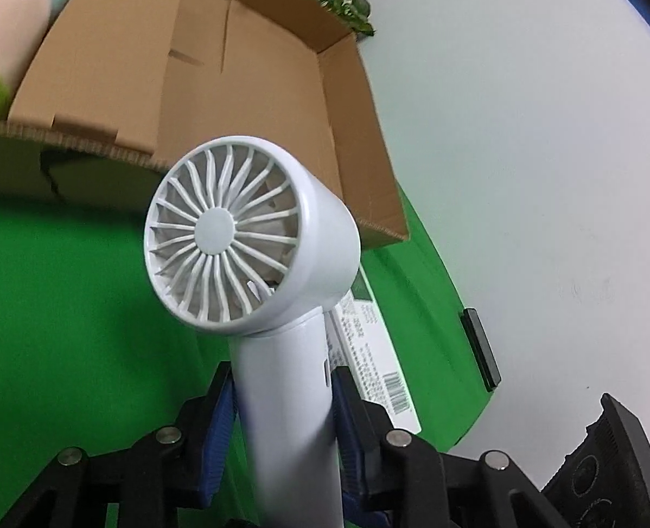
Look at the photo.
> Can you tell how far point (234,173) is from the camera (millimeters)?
97
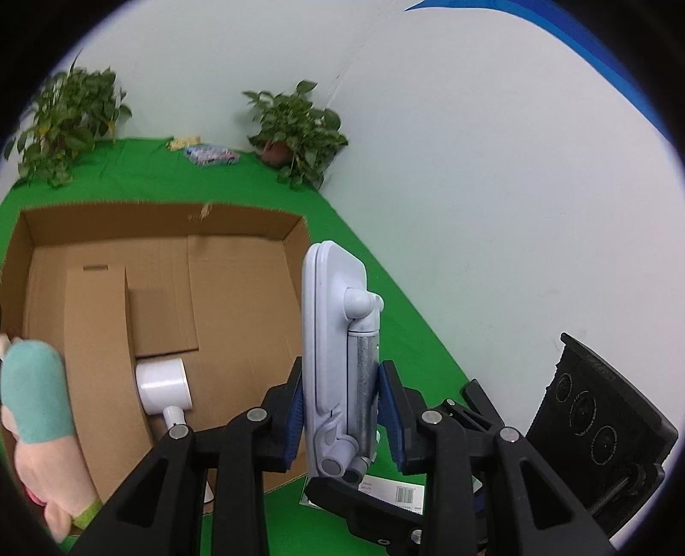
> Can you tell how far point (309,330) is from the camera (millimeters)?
99
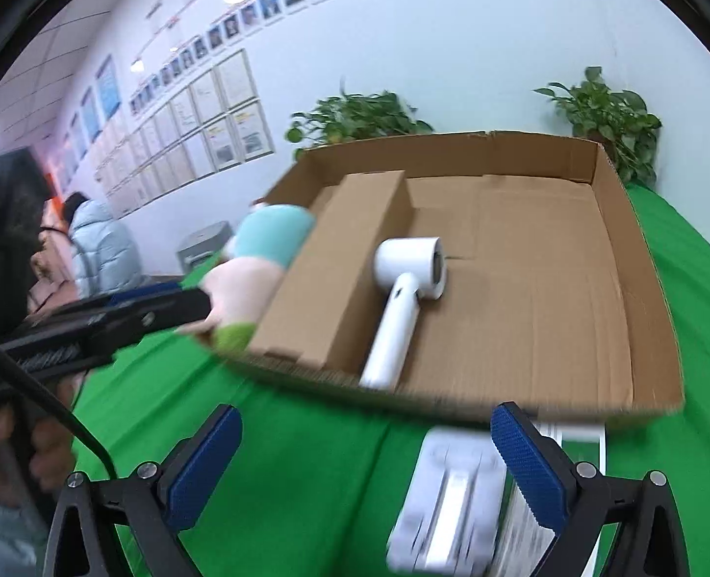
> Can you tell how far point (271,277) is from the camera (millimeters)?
305
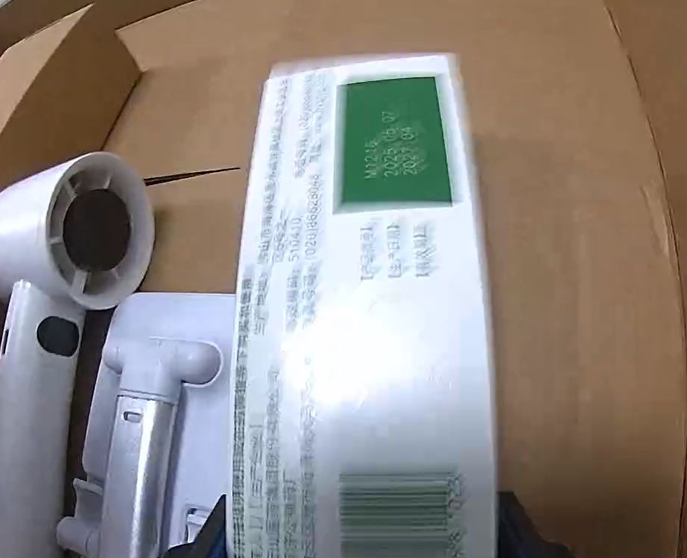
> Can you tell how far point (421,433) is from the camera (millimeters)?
101
